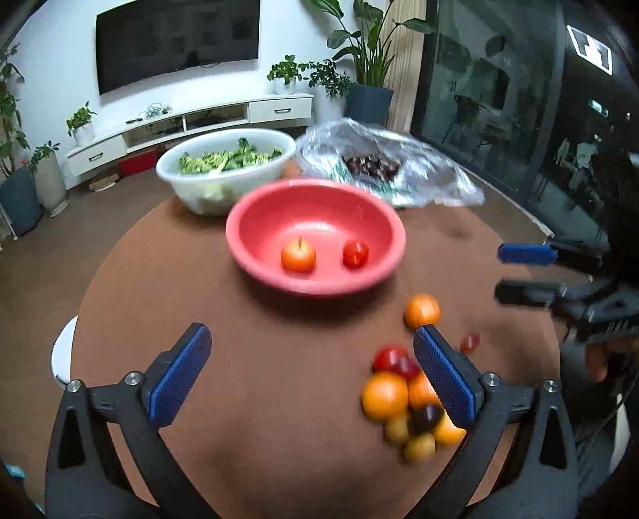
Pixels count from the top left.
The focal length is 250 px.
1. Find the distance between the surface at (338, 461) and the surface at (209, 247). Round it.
11 inches
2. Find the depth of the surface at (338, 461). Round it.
6 inches
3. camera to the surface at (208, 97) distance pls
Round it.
62 inches
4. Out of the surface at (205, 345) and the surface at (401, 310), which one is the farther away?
The surface at (401, 310)
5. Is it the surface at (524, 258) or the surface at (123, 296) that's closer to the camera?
The surface at (524, 258)
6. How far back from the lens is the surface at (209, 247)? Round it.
12 inches
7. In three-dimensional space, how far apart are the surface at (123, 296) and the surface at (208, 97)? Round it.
79 inches
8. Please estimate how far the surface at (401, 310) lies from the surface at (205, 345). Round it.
8 inches
